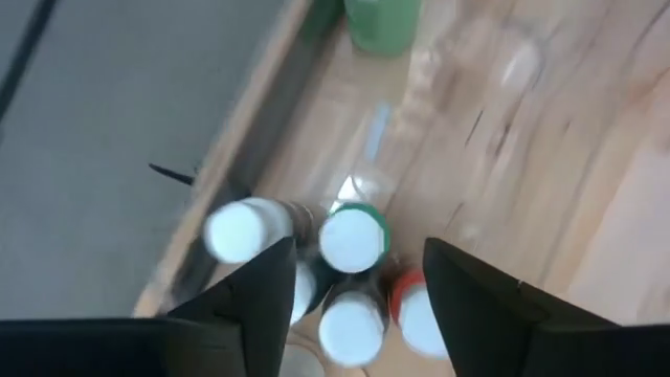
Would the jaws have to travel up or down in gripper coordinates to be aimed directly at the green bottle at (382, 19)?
It's up in the gripper's frame.
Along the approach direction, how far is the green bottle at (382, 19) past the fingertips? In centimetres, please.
Still 12.1 centimetres.
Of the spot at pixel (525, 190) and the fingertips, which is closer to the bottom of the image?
The fingertips are closer to the bottom edge than the spot at pixel (525, 190).
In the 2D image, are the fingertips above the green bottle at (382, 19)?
No.
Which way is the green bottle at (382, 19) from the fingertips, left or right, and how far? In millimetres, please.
Around 16 millimetres right.
